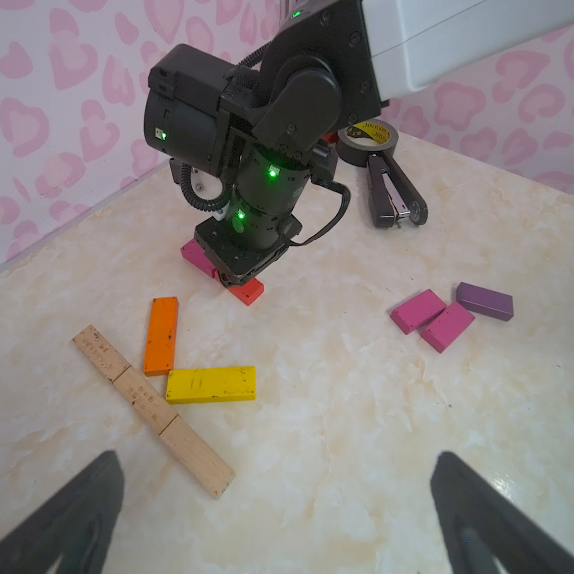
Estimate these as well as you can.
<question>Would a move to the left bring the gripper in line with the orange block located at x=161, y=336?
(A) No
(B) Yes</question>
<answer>B</answer>
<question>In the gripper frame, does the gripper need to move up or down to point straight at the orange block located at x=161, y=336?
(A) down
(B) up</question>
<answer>A</answer>
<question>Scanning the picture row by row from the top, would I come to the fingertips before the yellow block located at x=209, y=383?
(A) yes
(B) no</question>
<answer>B</answer>
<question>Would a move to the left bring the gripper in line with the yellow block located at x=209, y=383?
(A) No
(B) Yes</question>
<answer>B</answer>
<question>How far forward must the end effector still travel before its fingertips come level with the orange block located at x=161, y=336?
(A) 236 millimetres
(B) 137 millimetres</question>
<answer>A</answer>
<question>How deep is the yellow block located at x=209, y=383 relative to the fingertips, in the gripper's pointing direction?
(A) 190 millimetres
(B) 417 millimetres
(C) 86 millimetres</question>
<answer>A</answer>
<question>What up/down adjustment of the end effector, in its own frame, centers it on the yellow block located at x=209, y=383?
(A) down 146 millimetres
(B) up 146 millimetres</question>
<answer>A</answer>
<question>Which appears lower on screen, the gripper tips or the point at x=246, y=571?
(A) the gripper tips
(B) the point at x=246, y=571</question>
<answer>B</answer>
